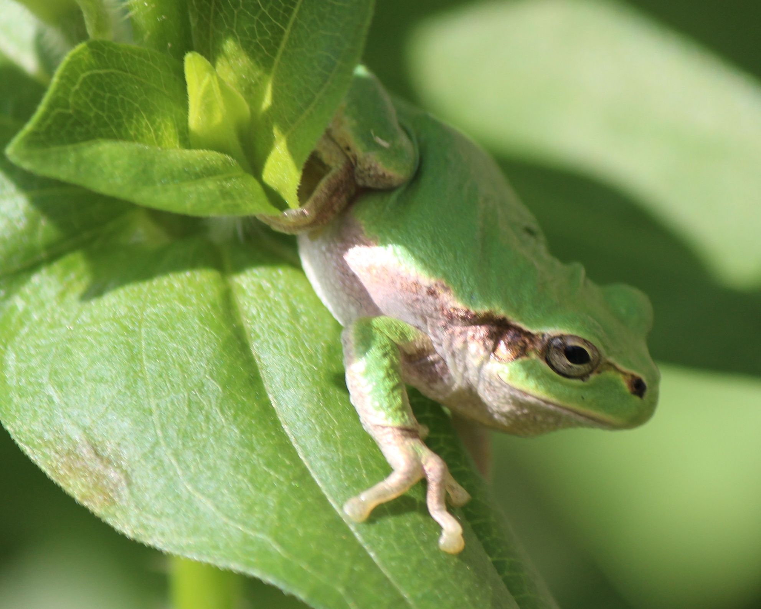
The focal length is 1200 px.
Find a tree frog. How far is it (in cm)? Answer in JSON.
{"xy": [454, 297], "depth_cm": 8.7}
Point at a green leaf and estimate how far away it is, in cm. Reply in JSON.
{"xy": [130, 137], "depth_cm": 7.8}
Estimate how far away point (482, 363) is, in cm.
8.9
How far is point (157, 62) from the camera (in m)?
0.08
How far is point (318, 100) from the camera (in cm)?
7.9
